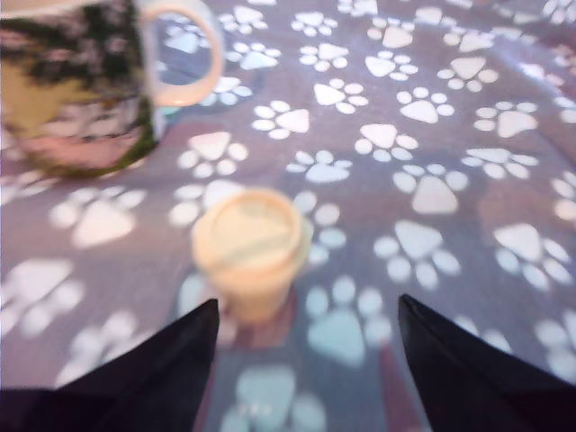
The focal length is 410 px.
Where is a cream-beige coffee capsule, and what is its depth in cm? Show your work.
Location: (249, 247)
Edge pixels: (212, 284), (302, 216)
Span in the image = √((302 − 212)² + (284 − 216)²) = 113 px
Actual span ≈ 3.5 cm
Distance = focal length × actual span / span in the image = 410 × 3.5 / 113 = 12.7 cm
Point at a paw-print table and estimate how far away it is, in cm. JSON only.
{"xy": [449, 135], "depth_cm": 21.8}
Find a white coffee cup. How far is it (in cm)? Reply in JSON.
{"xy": [76, 85], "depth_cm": 15.4}
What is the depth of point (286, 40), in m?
0.271
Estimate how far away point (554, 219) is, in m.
0.186
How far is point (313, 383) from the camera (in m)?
0.138
